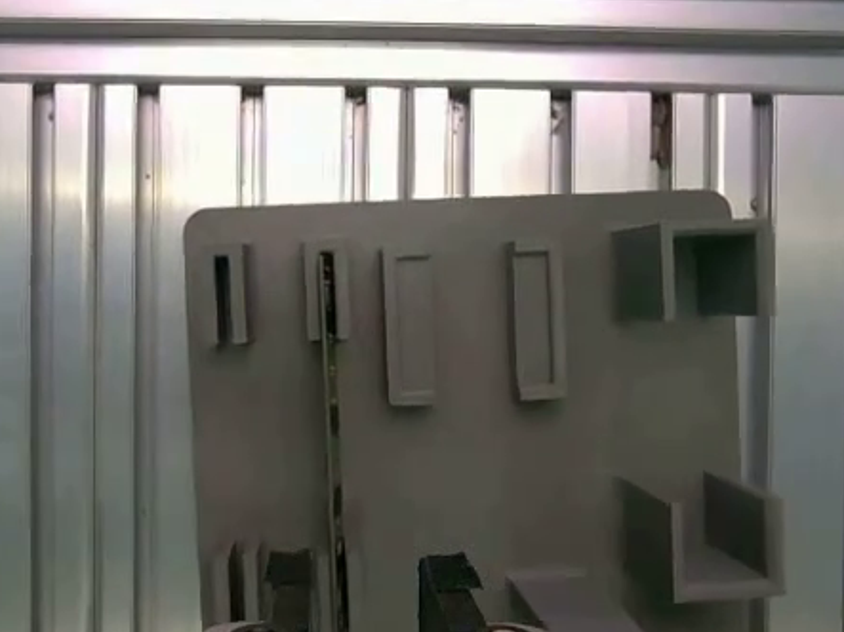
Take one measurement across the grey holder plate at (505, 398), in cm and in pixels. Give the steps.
Actual size ≈ 20.6 cm
Opposite edges: (196, 479), (738, 458)
Size in the image = √((738 - 196)² + (479 - 458)²) = 542 px
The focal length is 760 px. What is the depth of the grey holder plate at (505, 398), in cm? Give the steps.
Distance from the camera = focal length · actual size / size in the image = 760 · 20.6 / 542 = 28.9 cm
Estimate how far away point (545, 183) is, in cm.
29.0
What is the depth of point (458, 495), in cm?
28.3
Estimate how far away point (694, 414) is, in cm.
28.5
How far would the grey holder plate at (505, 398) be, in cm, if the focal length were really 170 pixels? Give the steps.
Distance from the camera = focal length · actual size / size in the image = 170 · 20.6 / 542 = 6.5 cm
